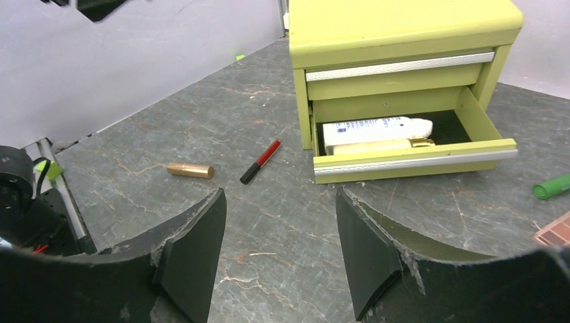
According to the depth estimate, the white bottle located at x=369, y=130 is 41 centimetres from the camera.
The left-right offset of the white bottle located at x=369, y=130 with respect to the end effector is 12 centimetres right.
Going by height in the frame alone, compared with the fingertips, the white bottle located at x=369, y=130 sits higher.
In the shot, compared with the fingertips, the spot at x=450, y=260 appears lower.
